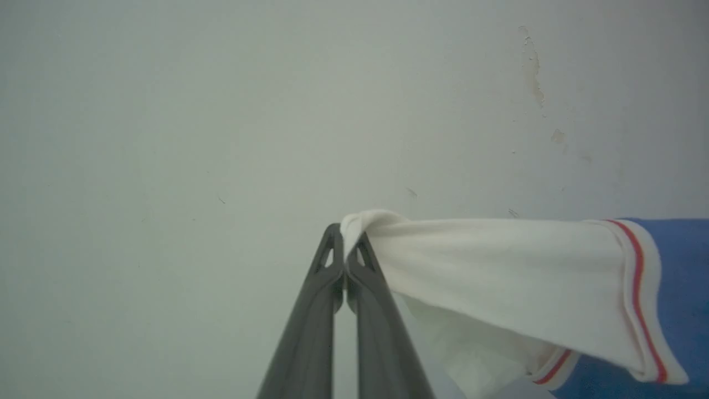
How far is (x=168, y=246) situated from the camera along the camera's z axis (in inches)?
10.67

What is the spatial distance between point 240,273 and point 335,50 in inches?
9.77

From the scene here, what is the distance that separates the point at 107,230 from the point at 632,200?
0.597 m

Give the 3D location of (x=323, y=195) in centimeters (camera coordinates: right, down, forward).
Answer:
(-3.2, -1.8, 28.2)

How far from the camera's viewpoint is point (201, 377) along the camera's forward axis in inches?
11.41

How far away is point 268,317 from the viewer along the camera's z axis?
0.290 metres

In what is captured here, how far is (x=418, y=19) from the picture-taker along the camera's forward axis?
0.274 metres

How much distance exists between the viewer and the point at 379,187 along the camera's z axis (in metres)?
0.287

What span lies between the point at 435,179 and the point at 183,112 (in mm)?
265

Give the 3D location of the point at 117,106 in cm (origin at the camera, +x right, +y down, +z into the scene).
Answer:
(-23.2, -10.4, 25.3)

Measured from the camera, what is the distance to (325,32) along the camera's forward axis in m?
0.266

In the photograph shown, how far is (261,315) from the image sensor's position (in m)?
0.289

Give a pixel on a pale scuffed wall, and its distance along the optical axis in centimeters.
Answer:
(221,111), 26.4 centimeters

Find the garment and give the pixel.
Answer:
(498, 271)

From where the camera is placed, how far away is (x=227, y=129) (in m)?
0.266

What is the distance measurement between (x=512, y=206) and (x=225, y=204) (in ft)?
1.021
